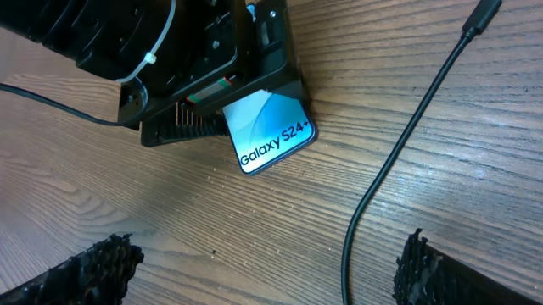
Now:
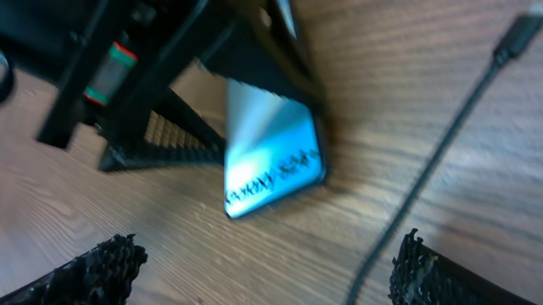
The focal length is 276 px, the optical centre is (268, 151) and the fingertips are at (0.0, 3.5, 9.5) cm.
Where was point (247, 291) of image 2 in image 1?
[258, 237]
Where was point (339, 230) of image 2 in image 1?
[340, 178]
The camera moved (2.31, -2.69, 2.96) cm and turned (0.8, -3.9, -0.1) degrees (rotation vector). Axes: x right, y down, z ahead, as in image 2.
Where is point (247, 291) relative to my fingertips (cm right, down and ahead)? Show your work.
Same point in image 1: (258, 237)
Lens distortion: small
Without the rotation = (258, 237) rotated by (-0.8, 3.9, 0.1) degrees = (277, 241)
Parallax in y = 241 - 291 = -50 px
Pixels from centre = 241 - 151 = 90 px
Depth = (focal length * move down - pixels from centre * move ahead) / parallax = (276 * (-2.69) - 90 * 2.96) / (-50) = (-742.44 - 266.4) / (-50) = -1008.84 / (-50) = 20.2 cm
Right of the camera = (x - centre x) * depth / focal length = (247 - 268) * 20.2 / 276 = -1.5 cm
Down from the camera = (y - centre y) * depth / focal length = (291 - 151) * 20.2 / 276 = 10.2 cm
From the fingertips = (right, down, depth) - fingertips = (-1.5, 10.2, 20.2) - (0.0, 3.5, 9.5) = (-1.5, 6.7, 10.7) cm
Would the fingertips close on that exact spot? no
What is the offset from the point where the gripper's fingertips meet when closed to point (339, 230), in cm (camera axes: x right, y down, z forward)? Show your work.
Same point in image 1: (340, 178)
Lens distortion: small
Without the rotation = (340, 178) rotated by (-0.8, 3.9, 0.1) degrees = (361, 183)
Parallax in y = 183 - 230 = -47 px
Pixels from centre = 183 - 151 = 32 px
Depth = (focal length * move down - pixels from centre * move ahead) / parallax = (276 * (-2.69) - 32 * 2.96) / (-47) = (-742.44 - 94.72) / (-47) = -837.16 / (-47) = 17.8 cm
Right of the camera = (x - centre x) * depth / focal length = (339 - 268) * 17.8 / 276 = 4.6 cm
Down from the camera = (y - centre y) * depth / focal length = (230 - 151) * 17.8 / 276 = 5.1 cm
From the fingertips = (right, down, depth) - fingertips = (4.6, 5.1, 17.8) - (0.0, 3.5, 9.5) = (4.6, 1.6, 8.3) cm
Would the fingertips close on that exact spot? no
